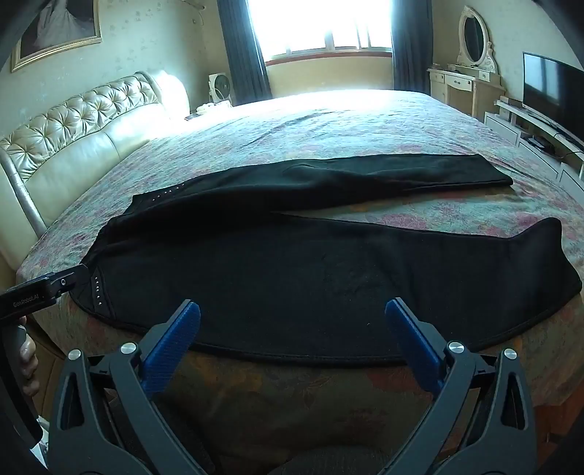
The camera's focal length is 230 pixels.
| camera range to the spot at pixel (245, 249) | 11 inches. |
| camera range to the spot at pixel (435, 171) | 13 inches. |
| camera range to the spot at pixel (365, 204) | 12 inches. |
